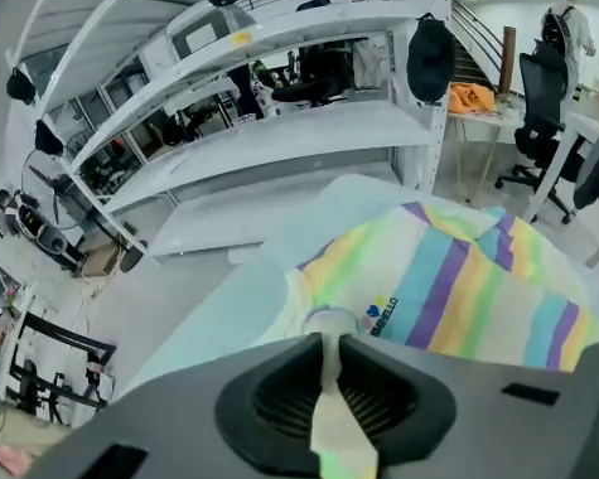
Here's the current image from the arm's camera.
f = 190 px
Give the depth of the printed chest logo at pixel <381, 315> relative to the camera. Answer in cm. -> 18.6 centimetres
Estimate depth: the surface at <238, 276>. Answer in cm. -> 28.0 centimetres
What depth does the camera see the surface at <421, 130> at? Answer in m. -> 0.554 metres
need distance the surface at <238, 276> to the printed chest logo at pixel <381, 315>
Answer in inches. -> 8.1 inches
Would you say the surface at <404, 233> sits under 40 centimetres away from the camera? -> Yes
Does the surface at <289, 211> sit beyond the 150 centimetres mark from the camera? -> No
